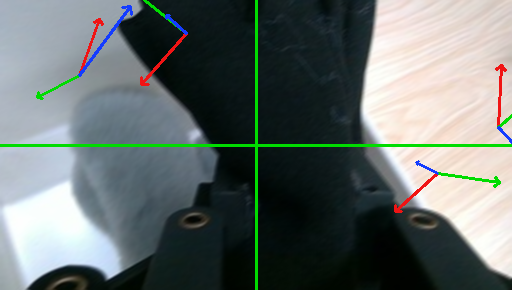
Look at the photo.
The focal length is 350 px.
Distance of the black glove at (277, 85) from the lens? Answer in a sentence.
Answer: The depth of the black glove at (277, 85) is 8.5 cm.
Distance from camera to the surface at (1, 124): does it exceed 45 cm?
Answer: Nope
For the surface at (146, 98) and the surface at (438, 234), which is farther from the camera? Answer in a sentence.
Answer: Looking at the surface at (146, 98) and the surface at (438, 234), the one further back is the surface at (146, 98).
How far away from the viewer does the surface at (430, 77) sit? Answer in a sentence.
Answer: In this image, the depth of the surface at (430, 77) is roughly 37.9 cm.
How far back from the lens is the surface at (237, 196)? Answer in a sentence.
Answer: The surface at (237, 196) sits 8.3 cm from the camera.
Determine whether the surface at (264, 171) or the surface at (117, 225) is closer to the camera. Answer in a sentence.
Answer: Out of the surface at (264, 171) and the surface at (117, 225), closest to the camera is the surface at (264, 171).
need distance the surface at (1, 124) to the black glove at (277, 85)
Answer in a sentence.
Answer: The actual distance between the surface at (1, 124) and the black glove at (277, 85) is close to 25.3 cm.
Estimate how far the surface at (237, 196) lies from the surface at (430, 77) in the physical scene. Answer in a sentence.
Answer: The surface at (237, 196) lies at a distance from the surface at (430, 77) of about 36.3 cm.
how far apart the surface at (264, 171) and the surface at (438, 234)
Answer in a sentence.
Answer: The direct distance between the surface at (264, 171) and the surface at (438, 234) works out to 3.9 cm.
